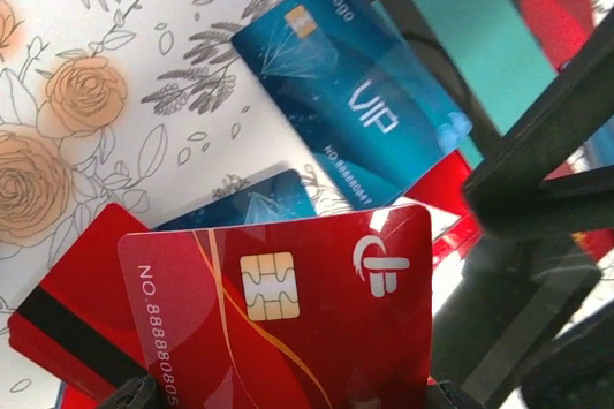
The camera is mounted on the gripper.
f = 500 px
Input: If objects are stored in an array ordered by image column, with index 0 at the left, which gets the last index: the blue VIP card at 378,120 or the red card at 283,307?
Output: The blue VIP card.
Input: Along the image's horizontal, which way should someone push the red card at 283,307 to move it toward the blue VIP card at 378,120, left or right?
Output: Right.
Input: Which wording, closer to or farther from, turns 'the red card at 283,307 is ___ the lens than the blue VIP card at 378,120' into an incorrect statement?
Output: Farther from.
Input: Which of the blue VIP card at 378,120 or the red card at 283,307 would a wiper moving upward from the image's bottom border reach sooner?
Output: The red card.
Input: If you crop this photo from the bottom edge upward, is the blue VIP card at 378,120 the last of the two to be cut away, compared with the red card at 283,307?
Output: Yes.
